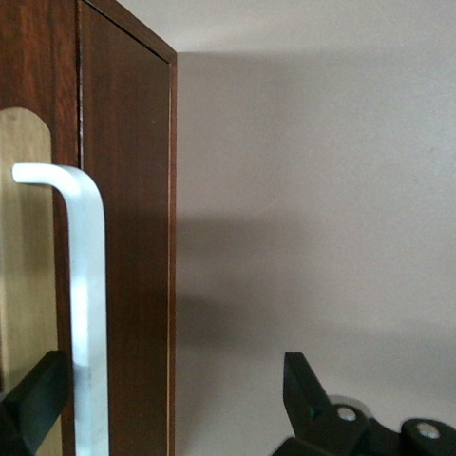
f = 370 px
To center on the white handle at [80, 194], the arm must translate left.
